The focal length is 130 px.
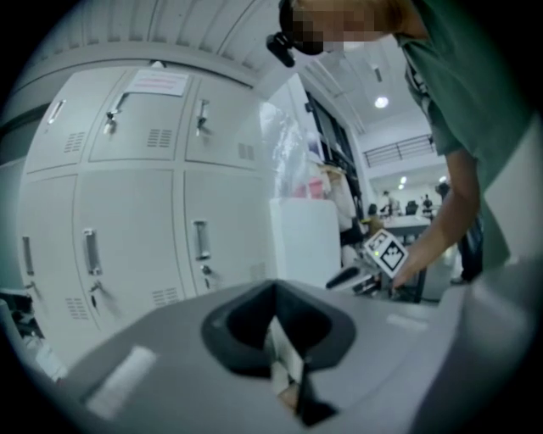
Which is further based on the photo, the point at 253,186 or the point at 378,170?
the point at 378,170

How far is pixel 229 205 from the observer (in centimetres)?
38.7

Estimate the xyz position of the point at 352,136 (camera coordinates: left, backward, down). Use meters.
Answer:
(-3.210, -4.191, -3.322)

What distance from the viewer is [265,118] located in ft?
2.165

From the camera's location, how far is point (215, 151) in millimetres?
370

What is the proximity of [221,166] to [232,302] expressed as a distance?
1.346 feet

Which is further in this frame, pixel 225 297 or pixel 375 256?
pixel 375 256

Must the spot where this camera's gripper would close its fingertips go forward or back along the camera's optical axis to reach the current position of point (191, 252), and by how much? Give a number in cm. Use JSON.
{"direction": "forward", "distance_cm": 18.3}

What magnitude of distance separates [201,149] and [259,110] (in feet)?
1.746

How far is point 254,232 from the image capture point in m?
0.437

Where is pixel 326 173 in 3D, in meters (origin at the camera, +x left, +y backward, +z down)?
(-0.565, -1.275, -0.475)

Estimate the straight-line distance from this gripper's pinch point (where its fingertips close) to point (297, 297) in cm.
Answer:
3.8

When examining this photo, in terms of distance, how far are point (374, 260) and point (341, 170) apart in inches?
53.67

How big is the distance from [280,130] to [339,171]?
34.86 inches

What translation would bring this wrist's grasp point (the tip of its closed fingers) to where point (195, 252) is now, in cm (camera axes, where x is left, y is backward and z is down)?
(21.4, -19.1, 3.9)

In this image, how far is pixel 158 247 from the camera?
0.246 metres

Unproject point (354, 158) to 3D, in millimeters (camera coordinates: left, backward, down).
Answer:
(-3248, -4379, -2400)

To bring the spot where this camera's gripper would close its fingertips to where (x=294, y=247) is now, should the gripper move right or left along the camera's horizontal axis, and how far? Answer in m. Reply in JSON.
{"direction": "right", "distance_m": 0.078}

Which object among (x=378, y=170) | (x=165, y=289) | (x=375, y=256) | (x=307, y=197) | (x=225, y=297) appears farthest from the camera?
(x=378, y=170)

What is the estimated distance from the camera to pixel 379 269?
0.208m

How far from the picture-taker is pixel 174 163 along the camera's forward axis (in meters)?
0.287

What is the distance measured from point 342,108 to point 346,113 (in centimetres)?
36.4

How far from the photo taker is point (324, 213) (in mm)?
704

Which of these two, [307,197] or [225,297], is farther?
[307,197]

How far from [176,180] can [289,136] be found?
778 mm

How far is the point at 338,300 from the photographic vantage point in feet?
0.205

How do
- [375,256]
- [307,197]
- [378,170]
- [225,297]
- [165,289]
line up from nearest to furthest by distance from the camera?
[225,297], [375,256], [165,289], [307,197], [378,170]
